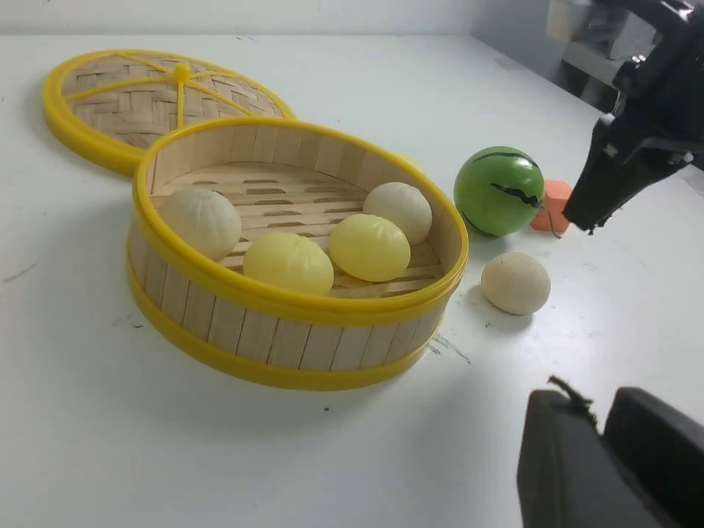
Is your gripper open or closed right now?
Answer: Open
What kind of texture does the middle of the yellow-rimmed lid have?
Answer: Woven bamboo
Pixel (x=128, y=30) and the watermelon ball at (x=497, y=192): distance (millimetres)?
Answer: About 464 mm.
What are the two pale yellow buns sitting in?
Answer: The bamboo steamer basket
